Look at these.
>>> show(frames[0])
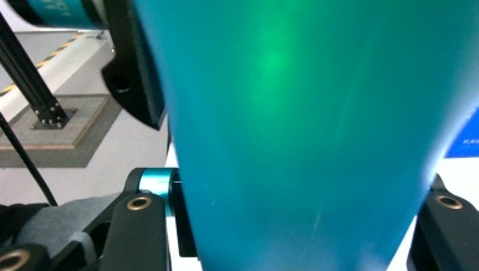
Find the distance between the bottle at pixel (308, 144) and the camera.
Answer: Roughly 46 millimetres
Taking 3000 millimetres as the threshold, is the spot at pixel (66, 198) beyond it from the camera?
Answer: Nope
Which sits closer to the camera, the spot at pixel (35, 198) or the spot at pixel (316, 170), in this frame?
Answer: The spot at pixel (316, 170)
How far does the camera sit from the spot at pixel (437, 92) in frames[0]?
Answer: Roughly 40 millimetres
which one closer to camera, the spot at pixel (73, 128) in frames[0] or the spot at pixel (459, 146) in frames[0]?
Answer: The spot at pixel (459, 146) in frames[0]
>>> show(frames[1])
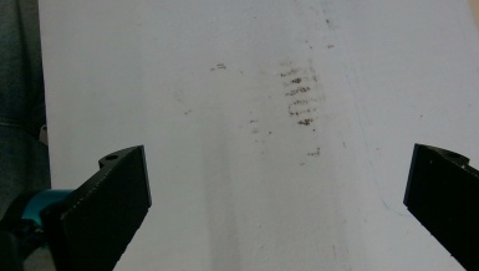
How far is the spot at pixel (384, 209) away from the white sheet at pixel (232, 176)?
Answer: Roughly 160 millimetres
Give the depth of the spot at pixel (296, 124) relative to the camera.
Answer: Roughly 278 millimetres
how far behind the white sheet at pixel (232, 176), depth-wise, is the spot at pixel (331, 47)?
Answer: Roughly 45 millimetres
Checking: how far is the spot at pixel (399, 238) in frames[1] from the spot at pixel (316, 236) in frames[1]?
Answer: Roughly 91 millimetres
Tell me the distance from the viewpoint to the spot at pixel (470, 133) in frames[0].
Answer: Roughly 276 millimetres
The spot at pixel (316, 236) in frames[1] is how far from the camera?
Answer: Roughly 257 millimetres
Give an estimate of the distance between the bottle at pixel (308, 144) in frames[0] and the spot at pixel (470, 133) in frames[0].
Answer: Roughly 327 millimetres
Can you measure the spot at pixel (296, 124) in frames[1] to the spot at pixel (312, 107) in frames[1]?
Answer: Roughly 27 millimetres
